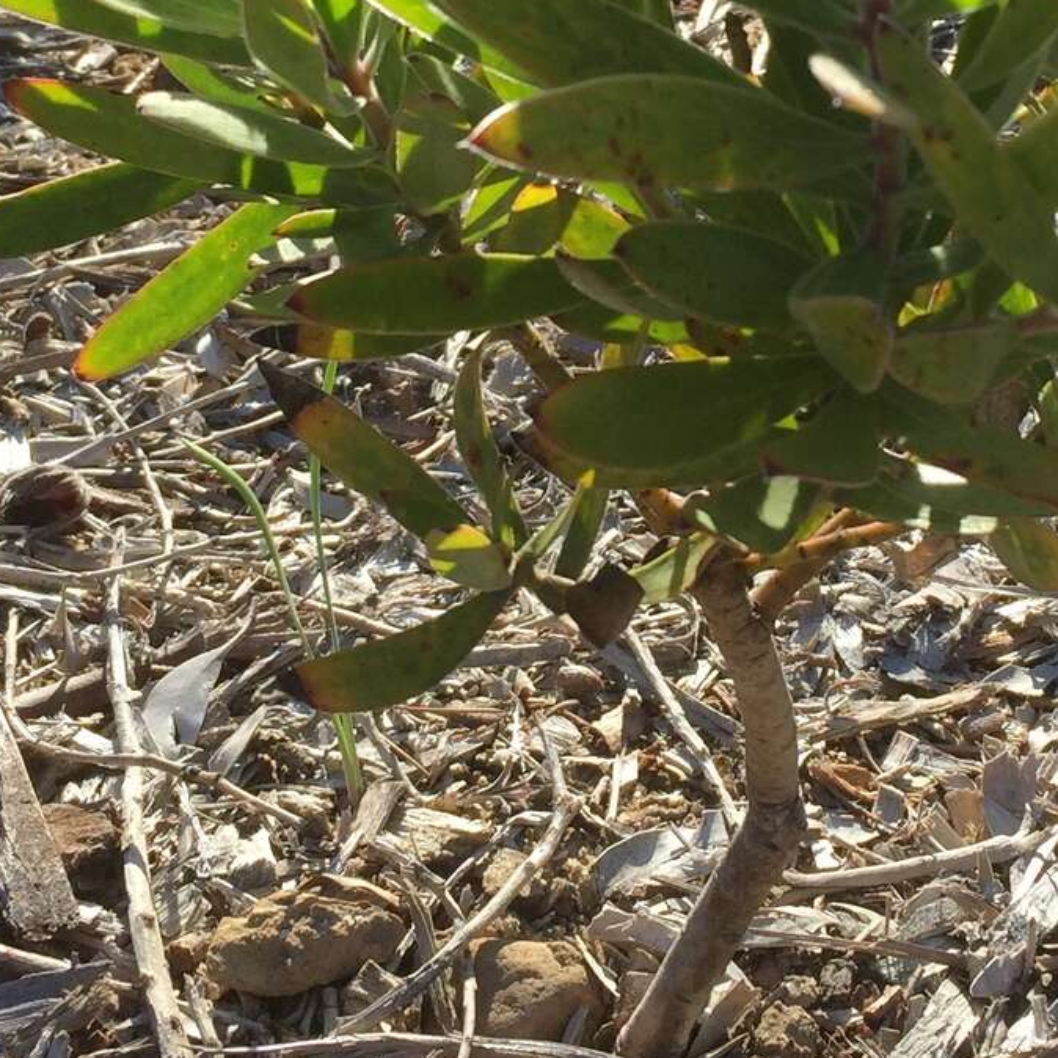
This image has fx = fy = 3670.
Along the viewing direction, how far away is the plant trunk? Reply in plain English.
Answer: Looks like 30.3 in.
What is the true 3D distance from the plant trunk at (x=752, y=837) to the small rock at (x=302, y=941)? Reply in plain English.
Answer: Estimated: 5.2 in.
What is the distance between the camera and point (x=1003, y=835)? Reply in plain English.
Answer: The depth is 35.5 in.
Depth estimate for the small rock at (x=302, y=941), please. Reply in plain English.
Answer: I'd estimate 33.2 in.
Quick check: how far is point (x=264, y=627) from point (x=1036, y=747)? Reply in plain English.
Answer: The distance is about 8.0 in.
